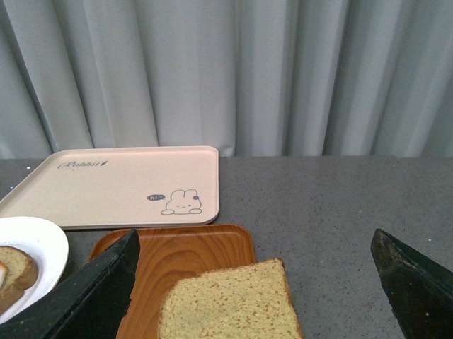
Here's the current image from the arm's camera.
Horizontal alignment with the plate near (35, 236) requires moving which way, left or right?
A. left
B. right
A
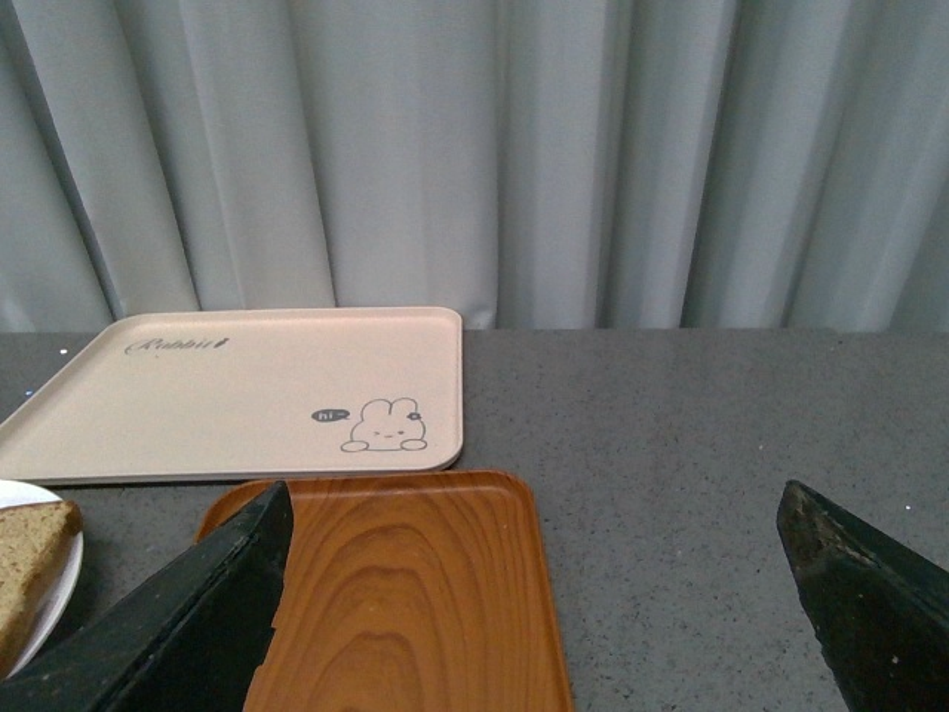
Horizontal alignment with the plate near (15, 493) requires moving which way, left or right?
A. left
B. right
A
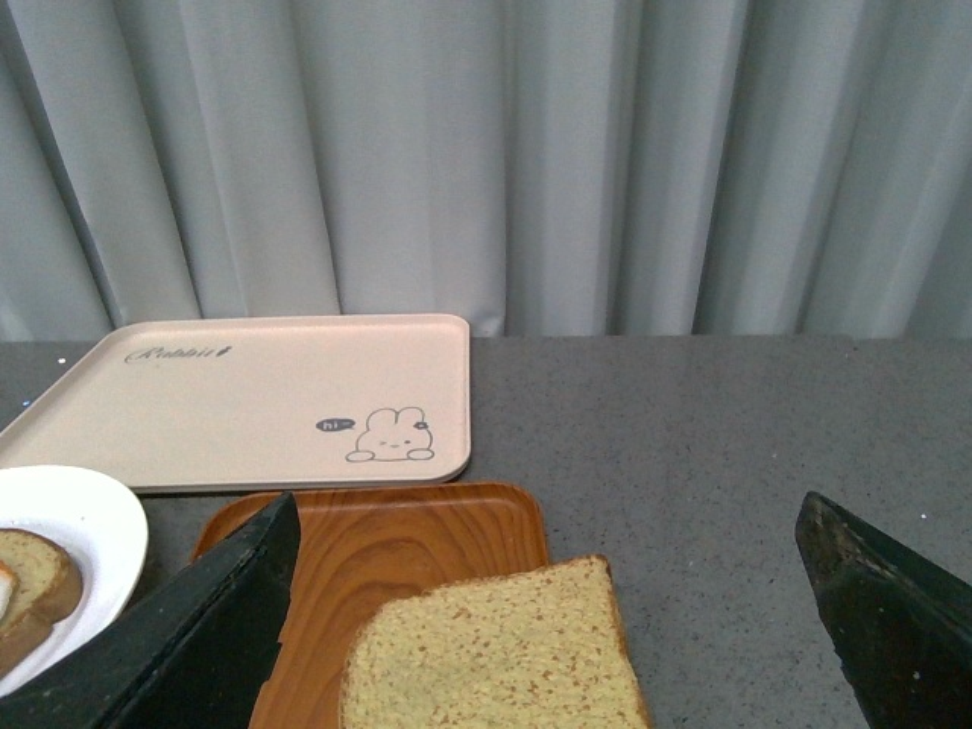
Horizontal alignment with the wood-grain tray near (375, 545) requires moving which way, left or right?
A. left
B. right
A
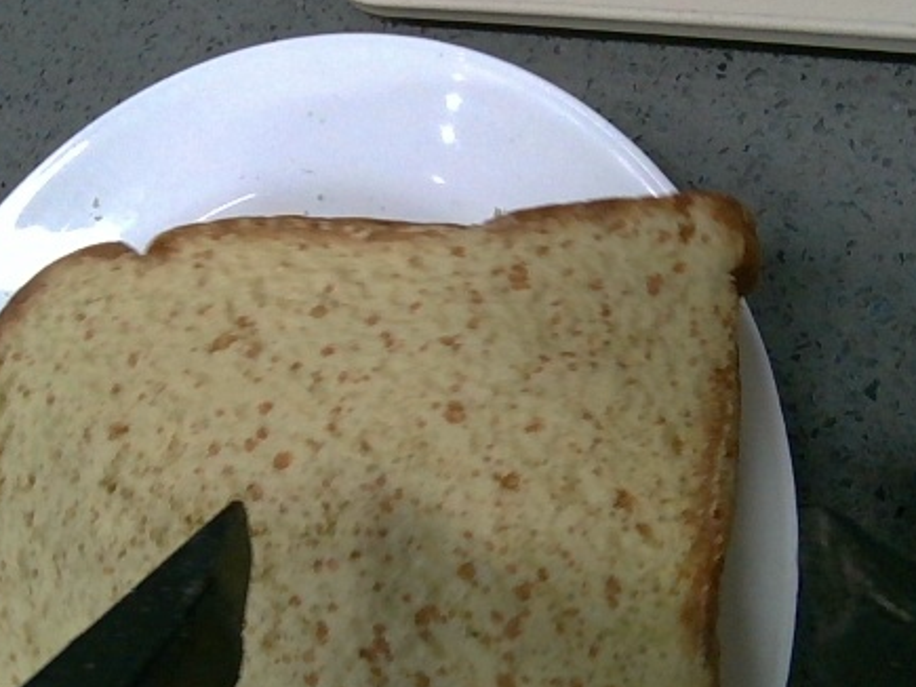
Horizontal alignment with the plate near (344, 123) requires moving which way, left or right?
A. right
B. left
B
